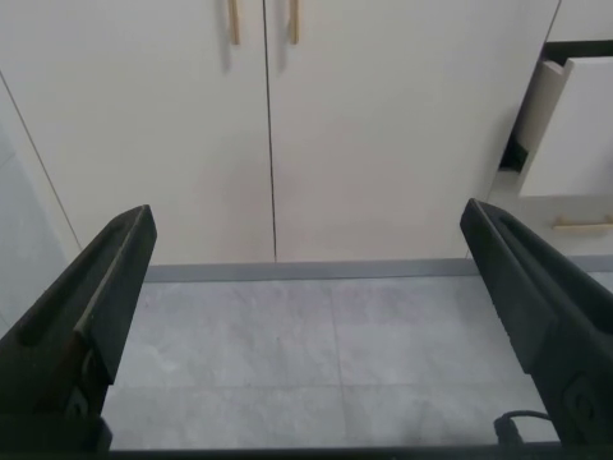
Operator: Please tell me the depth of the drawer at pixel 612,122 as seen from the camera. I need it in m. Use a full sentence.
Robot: The camera sees the drawer at pixel 612,122 at a depth of 0.665 meters.
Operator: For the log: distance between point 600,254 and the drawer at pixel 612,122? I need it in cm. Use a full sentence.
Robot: The vector from point 600,254 to the drawer at pixel 612,122 has a length of 37.3 centimeters.
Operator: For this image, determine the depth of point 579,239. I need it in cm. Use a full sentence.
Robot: From the lens, point 579,239 is about 88.8 centimeters away.
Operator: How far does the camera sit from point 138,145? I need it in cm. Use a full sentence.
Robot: Along the camera's viewing axis, point 138,145 is 66.9 centimeters out.
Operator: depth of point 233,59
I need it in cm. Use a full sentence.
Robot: Point 233,59 has a depth from the camera of 59.3 centimeters.
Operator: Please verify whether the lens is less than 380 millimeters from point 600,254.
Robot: No
